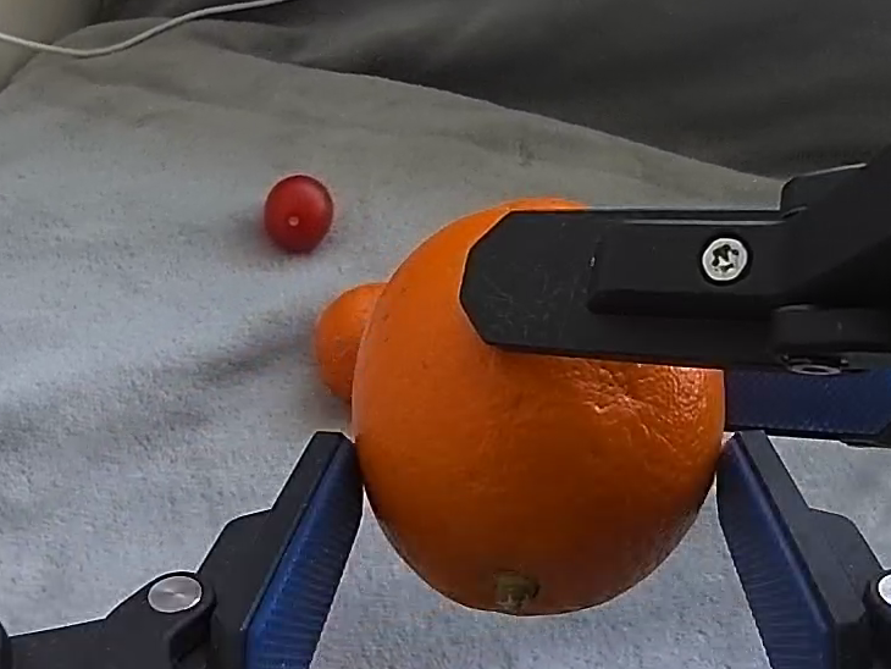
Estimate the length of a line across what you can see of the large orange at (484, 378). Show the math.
Real span: about 6.1 cm
Endpoints: (393, 275), (652, 569)
Span in pixels = sqrt((652 - 393)^2 + (569 - 275)^2) = 392 px
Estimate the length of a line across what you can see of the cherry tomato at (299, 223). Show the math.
Real span: about 2.6 cm
Endpoints: (299, 175), (299, 253)
Span in pixels = 253 - 175 = 78 px
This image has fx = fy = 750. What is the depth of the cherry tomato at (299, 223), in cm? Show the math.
Depth = focal length * real span / span in pixels = 750 * 2.6 / 78 = 25.0 cm
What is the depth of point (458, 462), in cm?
9.9
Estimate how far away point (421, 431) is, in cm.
10.2
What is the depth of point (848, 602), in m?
0.074
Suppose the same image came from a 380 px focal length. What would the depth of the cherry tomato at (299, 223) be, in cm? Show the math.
Depth = focal length * real span / span in pixels = 380 * 2.6 / 78 = 12.7 cm
